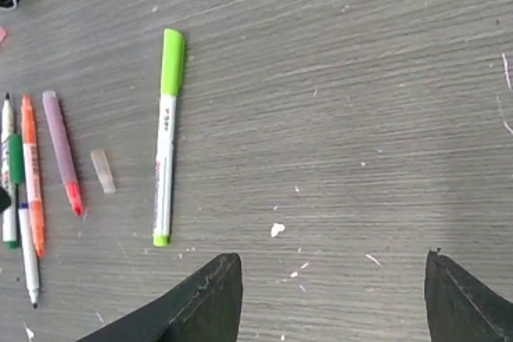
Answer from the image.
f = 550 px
In which direction, right or left, would the green cap near column 172, row 42 travel across the frame if it were brought toward the middle?
1. left
2. right
=> 2
Suppose a grasp at the current spot misses the green cap near column 172, row 42. Seen from the camera, which side of the empty grasp is the green cap near column 172, row 42 on, right or left?
1. left
2. right
=> 1
